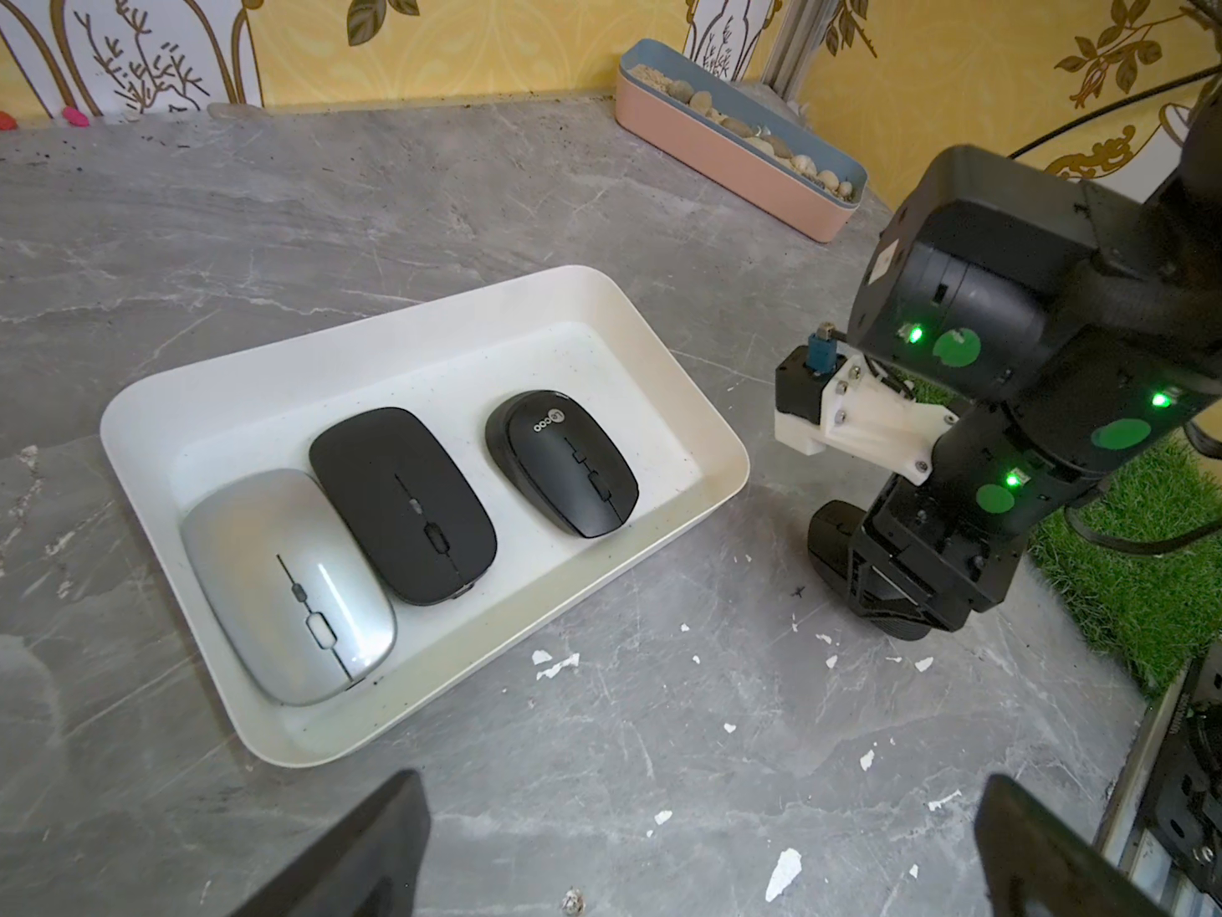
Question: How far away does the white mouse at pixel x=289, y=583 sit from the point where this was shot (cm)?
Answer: The camera is 24.5 cm from the white mouse at pixel x=289, y=583.

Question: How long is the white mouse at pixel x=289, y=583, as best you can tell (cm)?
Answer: That's around 10.7 cm.

